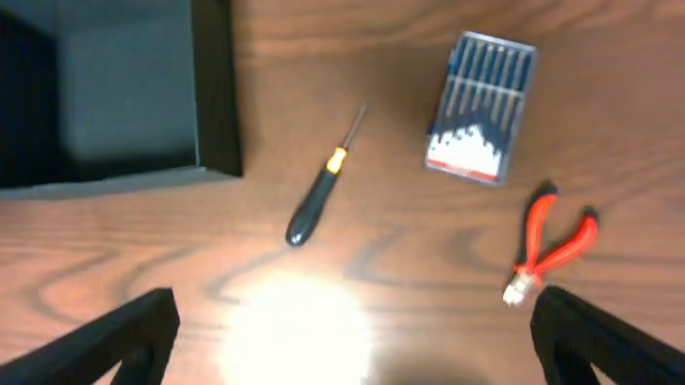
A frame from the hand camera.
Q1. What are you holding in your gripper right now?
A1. Nothing, it's empty.

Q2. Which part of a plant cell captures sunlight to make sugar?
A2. The chloroplast captures sunlight to make sugar.

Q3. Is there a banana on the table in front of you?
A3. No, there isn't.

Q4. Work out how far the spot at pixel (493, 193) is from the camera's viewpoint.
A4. 0.316 m.

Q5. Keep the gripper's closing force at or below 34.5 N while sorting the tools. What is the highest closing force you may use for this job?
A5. The highest closing force allowed is 34.5 N.

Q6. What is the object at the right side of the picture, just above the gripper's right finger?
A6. It is a pair of pliers with red and black handles.

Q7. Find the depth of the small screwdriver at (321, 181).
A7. 0.318 m.

